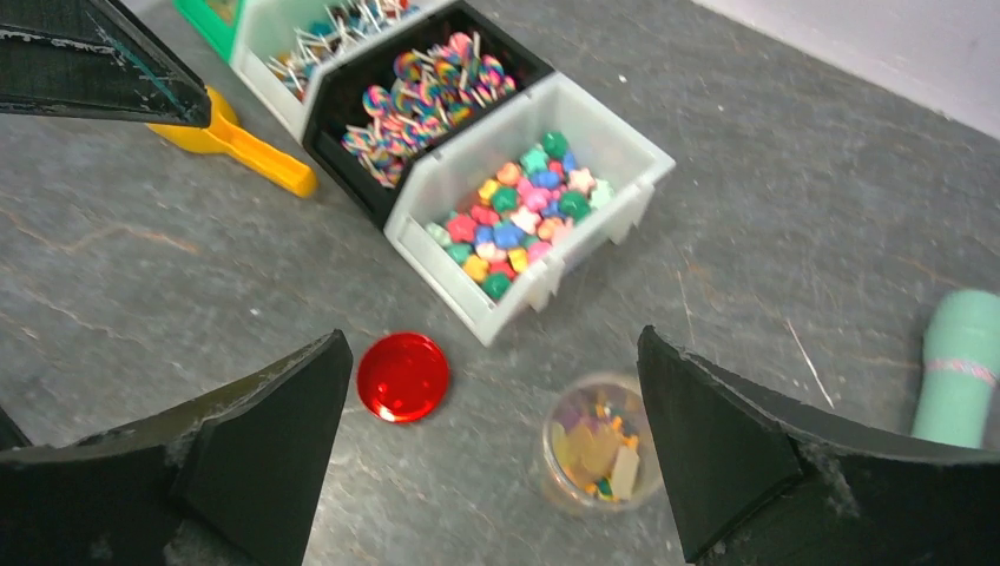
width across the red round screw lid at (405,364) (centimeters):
6.5
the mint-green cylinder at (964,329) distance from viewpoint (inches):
13.7
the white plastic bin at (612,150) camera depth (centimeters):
39.1
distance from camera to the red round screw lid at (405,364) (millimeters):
369
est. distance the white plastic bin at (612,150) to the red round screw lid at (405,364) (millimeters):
225
